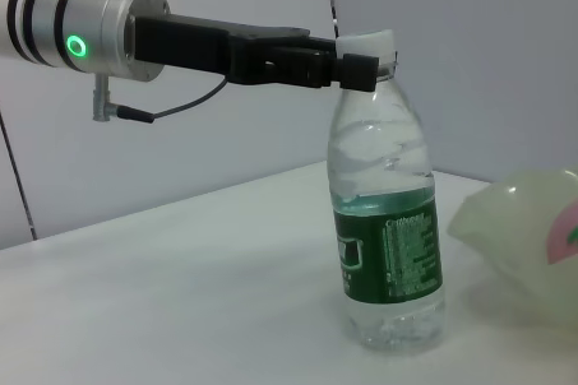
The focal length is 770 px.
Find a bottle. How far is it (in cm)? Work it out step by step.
Pixel: (379, 172)
Endpoints: (361, 35), (405, 350)
Span in pixels = √((405 - 361)² + (350 - 35)²) = 318 px
True span ≈ 18.6 cm
Distance from the camera = focal length · true span / span in pixels = 770 · 18.6 / 318 = 45.0 cm
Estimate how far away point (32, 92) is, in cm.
81.8
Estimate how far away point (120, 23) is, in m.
0.453
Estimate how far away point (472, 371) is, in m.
0.426
